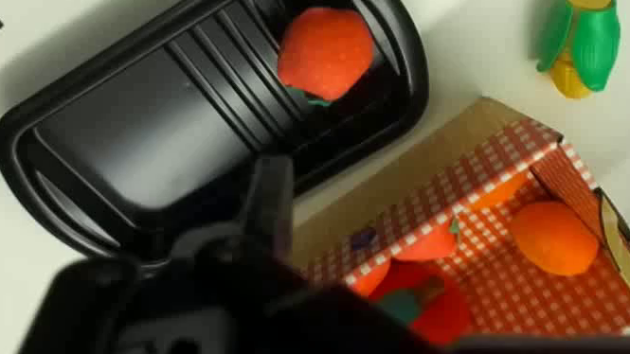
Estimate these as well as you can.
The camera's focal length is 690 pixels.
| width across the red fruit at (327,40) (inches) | 2 |
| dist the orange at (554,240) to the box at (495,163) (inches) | 5 |
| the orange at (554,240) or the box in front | box |
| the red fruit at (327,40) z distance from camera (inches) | 15 |
